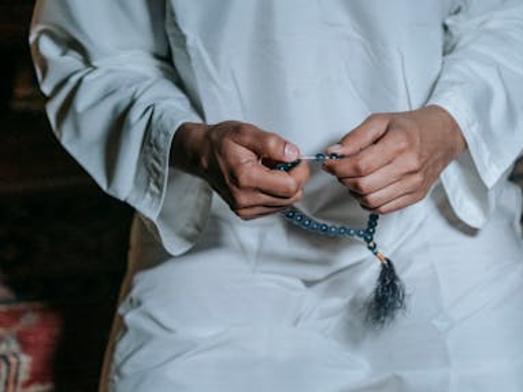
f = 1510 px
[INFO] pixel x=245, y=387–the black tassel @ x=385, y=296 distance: 0.5 feet.
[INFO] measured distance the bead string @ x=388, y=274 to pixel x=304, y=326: 0.4 feet.
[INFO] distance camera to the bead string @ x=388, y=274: 4.6 feet.
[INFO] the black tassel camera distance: 4.6 feet.
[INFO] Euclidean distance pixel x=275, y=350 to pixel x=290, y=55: 0.9 feet.
